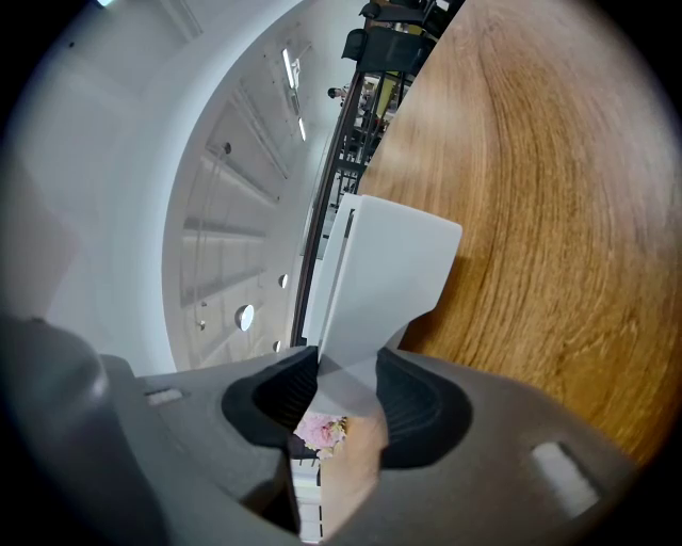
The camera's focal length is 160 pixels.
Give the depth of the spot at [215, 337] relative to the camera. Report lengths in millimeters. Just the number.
3321
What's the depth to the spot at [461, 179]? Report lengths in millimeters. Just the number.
101
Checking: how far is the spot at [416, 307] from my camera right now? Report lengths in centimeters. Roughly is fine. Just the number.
11
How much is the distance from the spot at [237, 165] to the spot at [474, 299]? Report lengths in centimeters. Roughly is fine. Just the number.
473
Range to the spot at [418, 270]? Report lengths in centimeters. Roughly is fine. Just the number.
10
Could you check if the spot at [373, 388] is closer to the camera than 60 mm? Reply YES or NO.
NO.
